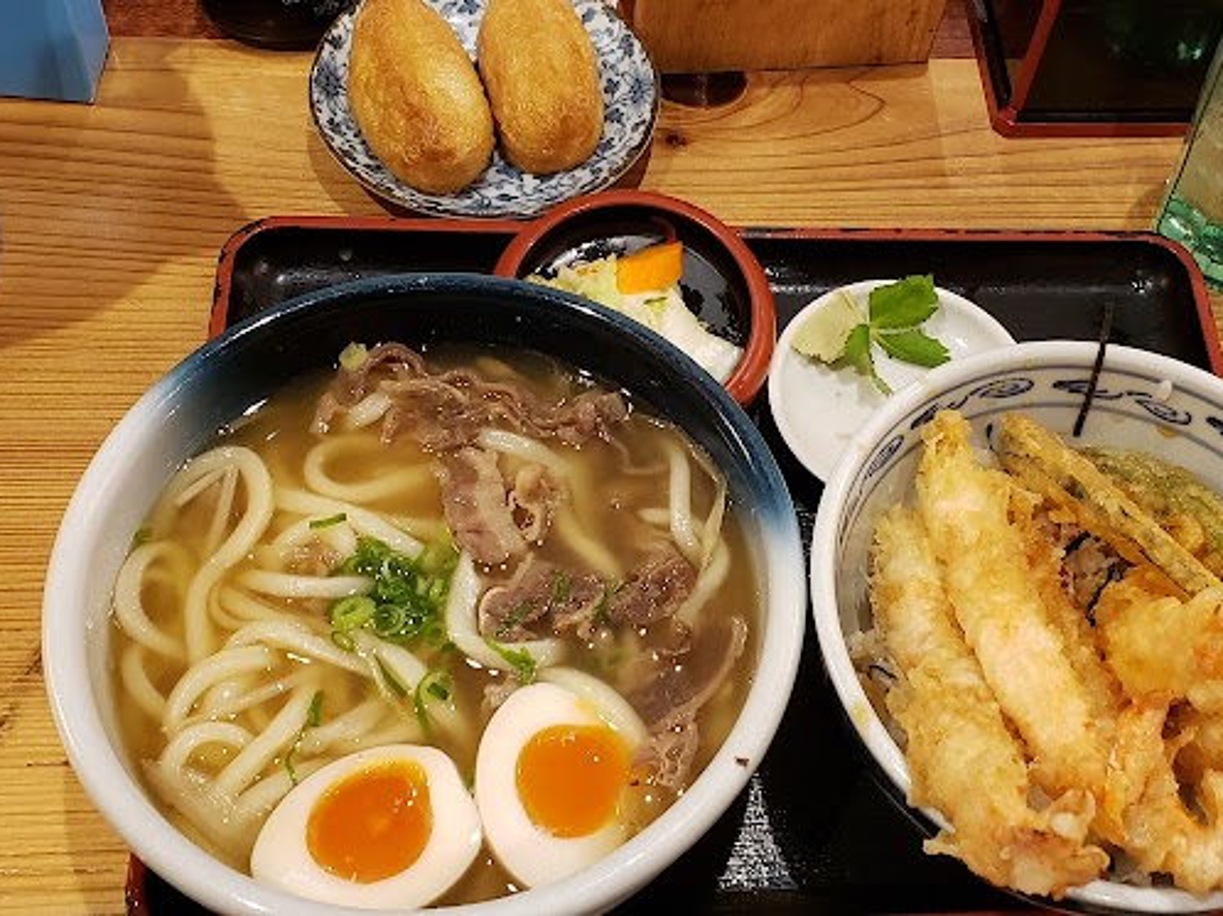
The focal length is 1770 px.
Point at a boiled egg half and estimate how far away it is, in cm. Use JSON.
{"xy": [372, 831], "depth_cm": 46.8}
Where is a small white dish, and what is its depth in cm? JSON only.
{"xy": [853, 394], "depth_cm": 63.6}
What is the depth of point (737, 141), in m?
0.718
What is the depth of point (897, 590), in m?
0.509
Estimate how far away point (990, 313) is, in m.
0.658
